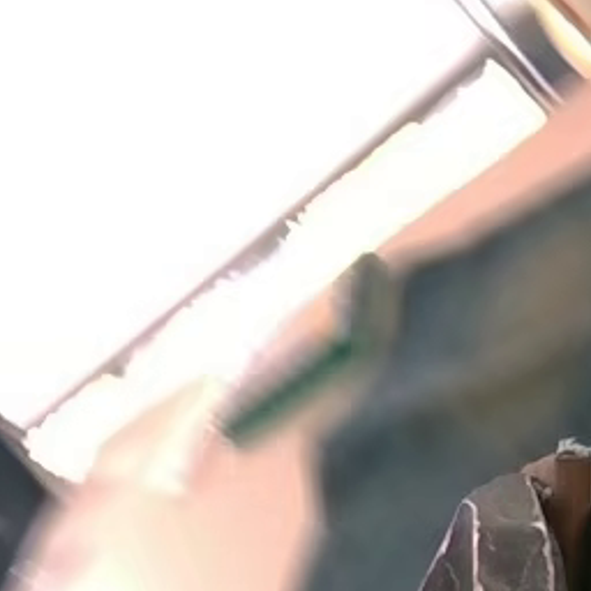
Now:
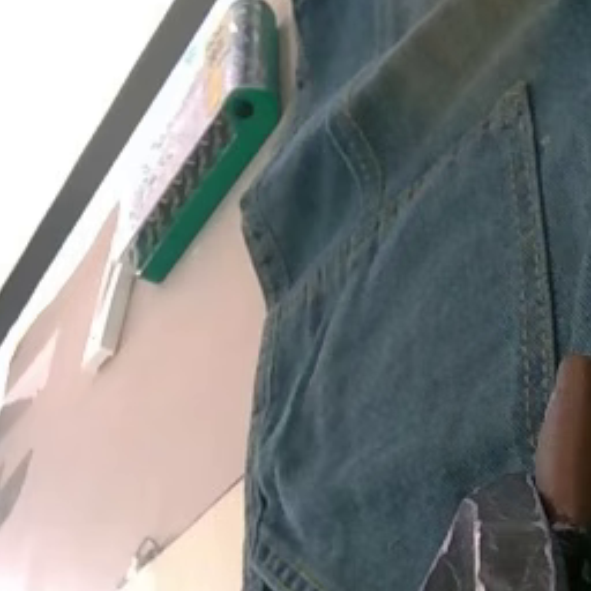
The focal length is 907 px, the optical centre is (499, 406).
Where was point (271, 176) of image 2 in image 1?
[349, 431]
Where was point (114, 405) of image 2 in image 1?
[177, 537]
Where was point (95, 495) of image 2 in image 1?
out of view
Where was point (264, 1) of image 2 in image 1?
[378, 256]
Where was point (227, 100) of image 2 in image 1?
[331, 340]
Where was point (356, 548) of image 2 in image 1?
out of view
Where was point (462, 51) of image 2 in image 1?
[501, 413]
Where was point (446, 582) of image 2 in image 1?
on the gripper
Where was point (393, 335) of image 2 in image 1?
out of view
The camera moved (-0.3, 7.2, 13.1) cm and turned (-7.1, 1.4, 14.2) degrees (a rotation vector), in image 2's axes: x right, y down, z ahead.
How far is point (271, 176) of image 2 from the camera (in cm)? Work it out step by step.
In image 1: (349, 431)
Lens distortion: small
With the camera's turn undone = (349, 431) rotated by (7.1, -1.4, -14.2) degrees = (323, 358)
Disparity in y = 358 - 176 = 182 px
Pixels from centre = 358 - 406 = -48 px
Depth = (focal length * move down - pixels from centre * move ahead) / disparity = (907 * 7.2 - (-48) * 13.1) / 182 = (6530.4 - (-628.8)) / 182 = 7159.2 / 182 = 39.3 cm
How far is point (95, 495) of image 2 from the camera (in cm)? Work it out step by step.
In image 1: out of view, so can't triangulate
Depth by eye ≈ 49.6 cm
